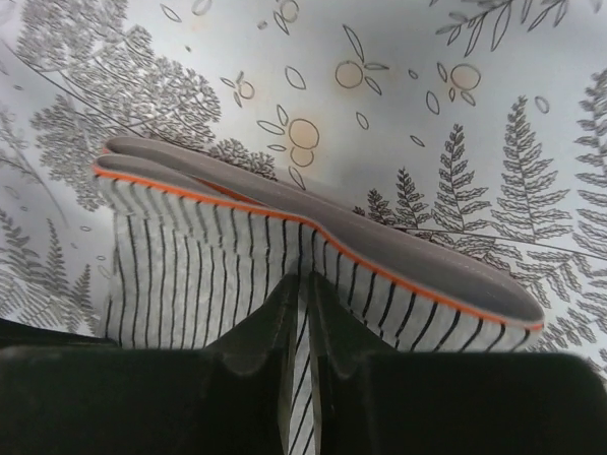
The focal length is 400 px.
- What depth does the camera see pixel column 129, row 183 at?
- 6.2 in
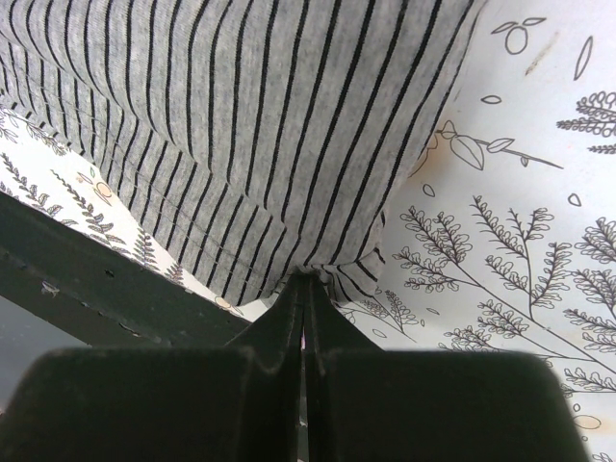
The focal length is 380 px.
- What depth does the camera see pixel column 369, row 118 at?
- 3.9 in
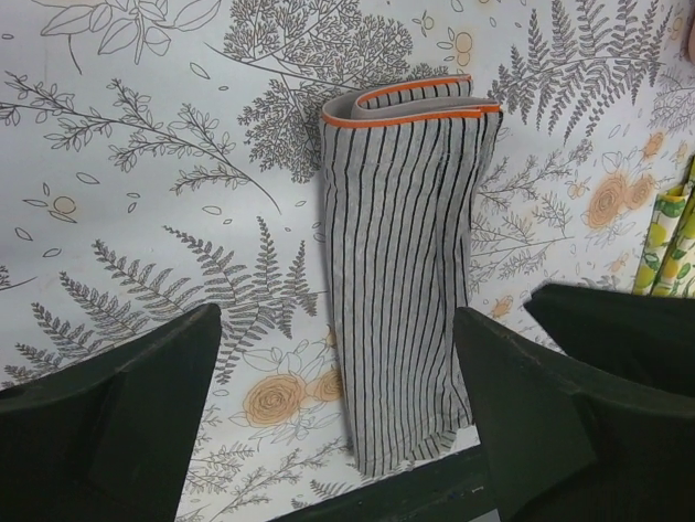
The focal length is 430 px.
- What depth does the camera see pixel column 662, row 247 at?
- 15.1 in
